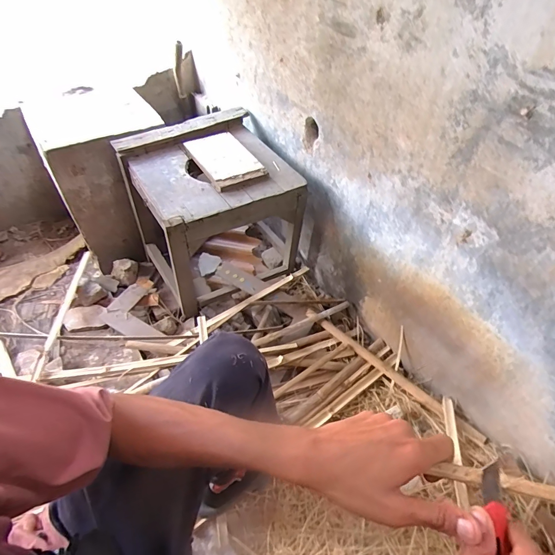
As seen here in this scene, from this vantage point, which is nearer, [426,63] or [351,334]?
[426,63]

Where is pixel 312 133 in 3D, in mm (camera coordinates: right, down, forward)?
(102, -414, 1041)

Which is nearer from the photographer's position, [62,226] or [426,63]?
[426,63]

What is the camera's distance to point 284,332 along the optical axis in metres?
1.129

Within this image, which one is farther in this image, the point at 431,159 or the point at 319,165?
the point at 319,165

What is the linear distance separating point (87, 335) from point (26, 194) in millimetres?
648

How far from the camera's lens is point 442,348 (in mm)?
933

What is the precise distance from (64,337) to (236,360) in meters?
0.871

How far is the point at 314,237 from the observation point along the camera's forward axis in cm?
124.0

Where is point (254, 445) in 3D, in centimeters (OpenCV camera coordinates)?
(-2.2, 15.7, 33.8)

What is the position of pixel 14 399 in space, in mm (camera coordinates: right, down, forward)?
(-241, 112, 331)

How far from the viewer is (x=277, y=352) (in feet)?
3.551

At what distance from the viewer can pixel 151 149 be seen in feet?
3.537

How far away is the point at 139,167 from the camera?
3.416 feet

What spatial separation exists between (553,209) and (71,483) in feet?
2.549

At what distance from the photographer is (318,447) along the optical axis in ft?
1.085

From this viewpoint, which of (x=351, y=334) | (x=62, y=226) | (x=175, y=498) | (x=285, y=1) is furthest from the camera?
(x=62, y=226)

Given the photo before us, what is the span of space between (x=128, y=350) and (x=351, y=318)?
71.6 centimetres

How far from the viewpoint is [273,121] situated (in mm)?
1156

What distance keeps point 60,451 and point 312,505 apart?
698 mm

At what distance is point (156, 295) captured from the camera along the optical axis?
1232mm

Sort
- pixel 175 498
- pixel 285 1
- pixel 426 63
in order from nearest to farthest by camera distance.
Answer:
1. pixel 175 498
2. pixel 426 63
3. pixel 285 1

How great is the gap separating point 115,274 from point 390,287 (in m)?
0.945
